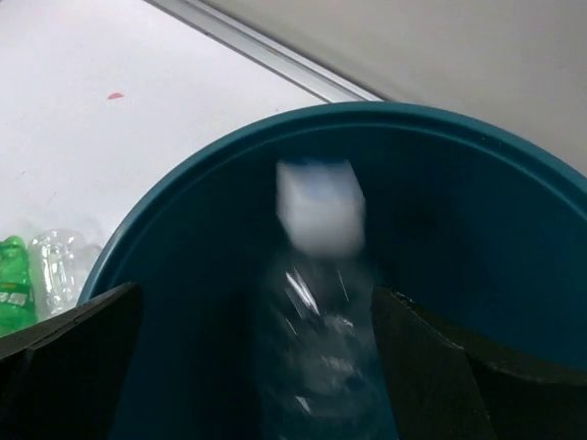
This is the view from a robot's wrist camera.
Distance from the fingertips to the teal bin @ (477,223): 0.150 metres.
The left-right offset of the green bottle @ (2,305) with respect to the end effector is 0.279 metres to the left.
Only counting the approach direction, the green bottle @ (2,305) is forward of the fingertip plane by 0.135 metres.
